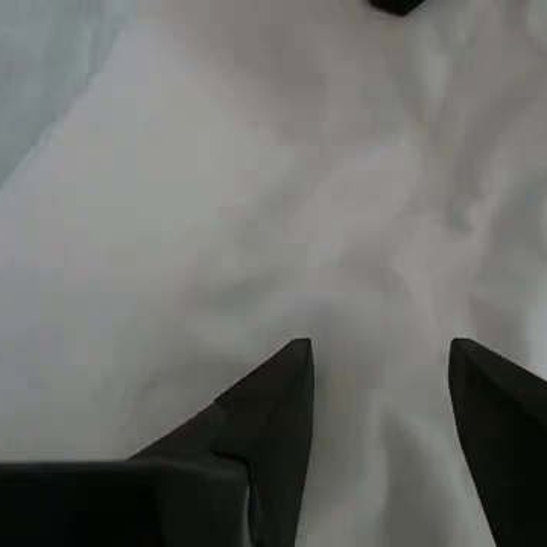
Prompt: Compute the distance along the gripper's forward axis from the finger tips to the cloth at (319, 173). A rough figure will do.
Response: 5 cm

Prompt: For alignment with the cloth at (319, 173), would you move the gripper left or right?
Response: left

